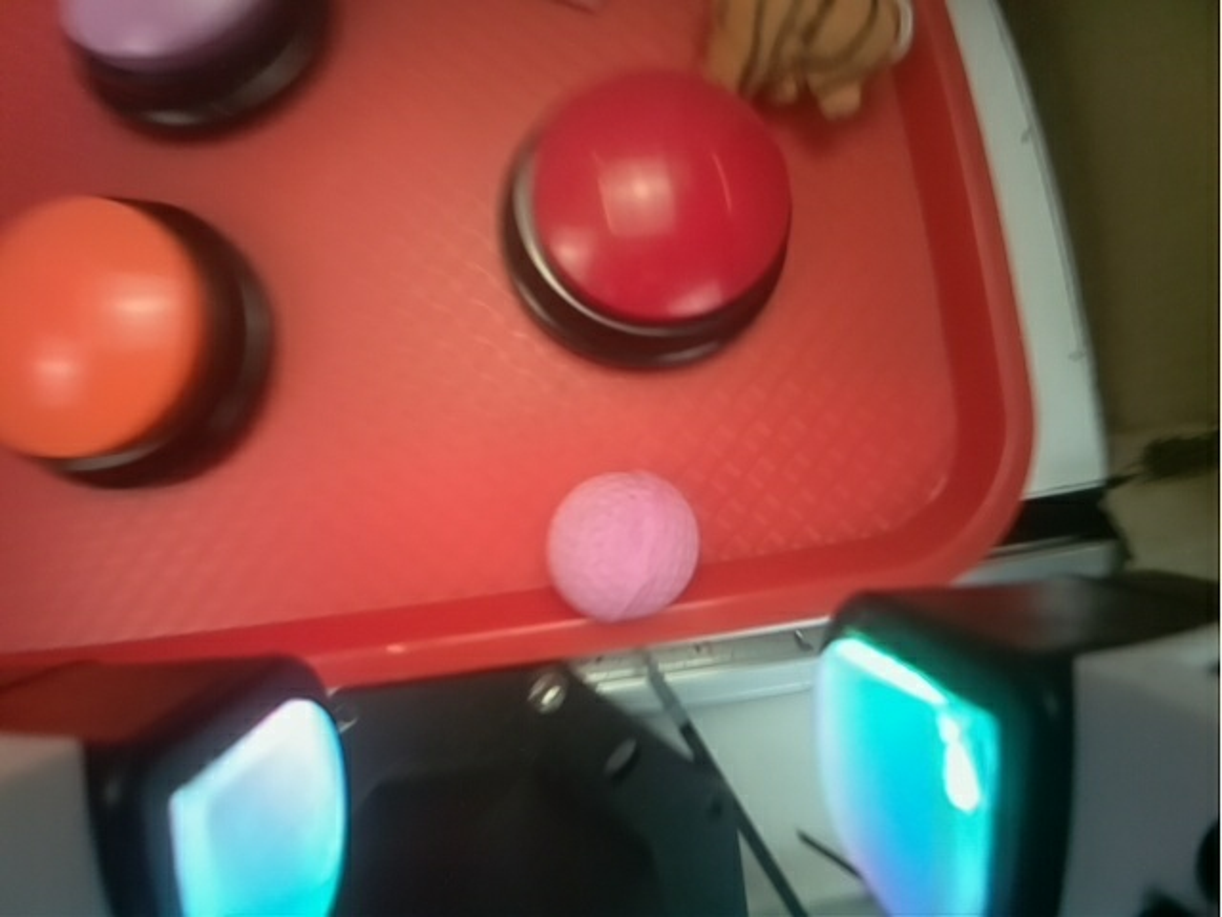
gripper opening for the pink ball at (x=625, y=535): 4 centimeters
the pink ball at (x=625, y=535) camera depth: 16 centimeters
